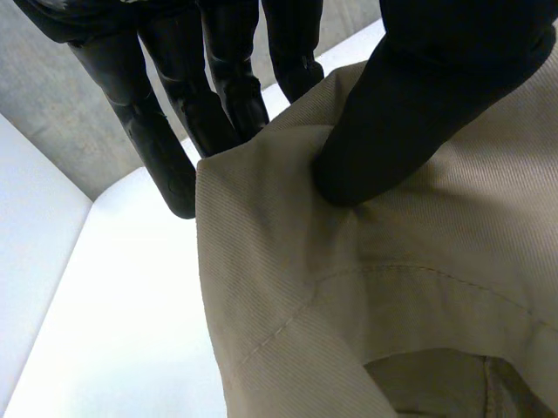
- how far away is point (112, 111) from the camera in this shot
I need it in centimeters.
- 57.5 cm.
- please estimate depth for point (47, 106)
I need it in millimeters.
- 547 mm.
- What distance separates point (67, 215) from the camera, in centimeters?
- 54.4 cm.
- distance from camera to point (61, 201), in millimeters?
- 548 mm.
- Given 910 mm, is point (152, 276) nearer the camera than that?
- Yes.
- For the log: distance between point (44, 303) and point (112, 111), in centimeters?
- 32.1 cm.
